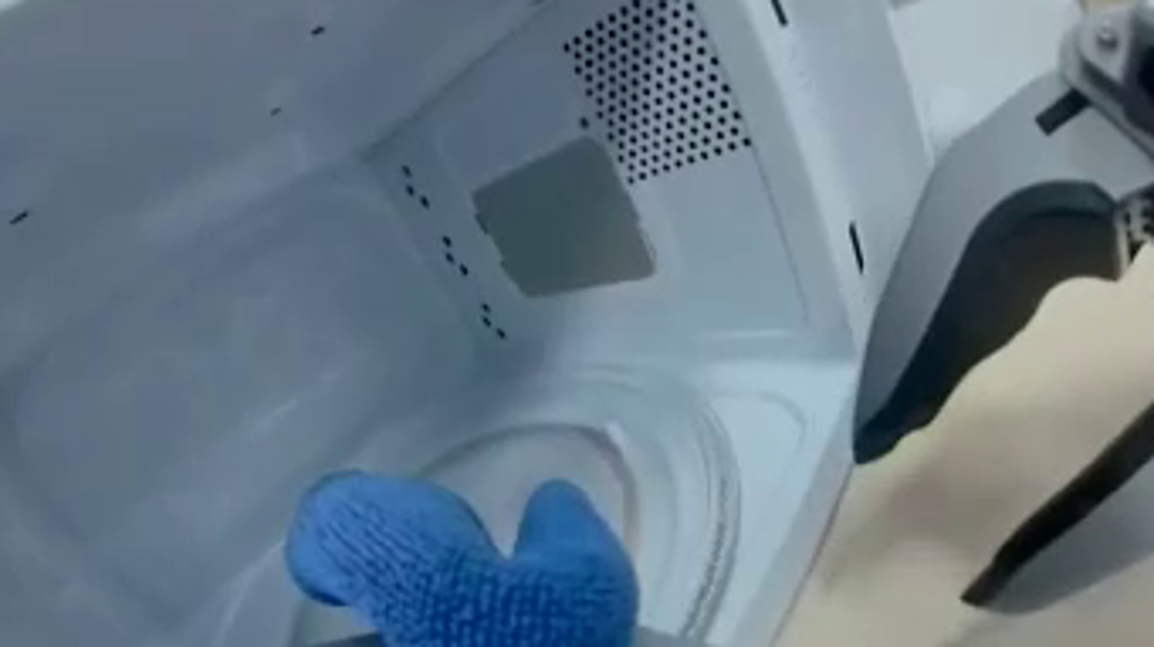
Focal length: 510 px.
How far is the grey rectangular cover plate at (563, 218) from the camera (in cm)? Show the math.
Physical size ≈ 6.9 cm
Edge pixels: (531, 163), (591, 285)
Apparent size = √((591 - 531)² + (285 - 163)²) = 136 px
Distance = focal length · physical size / apparent size = 510 · 6.9 / 136 = 25.9 cm
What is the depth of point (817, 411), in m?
0.182
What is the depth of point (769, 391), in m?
0.205
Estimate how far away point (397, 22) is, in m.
0.154
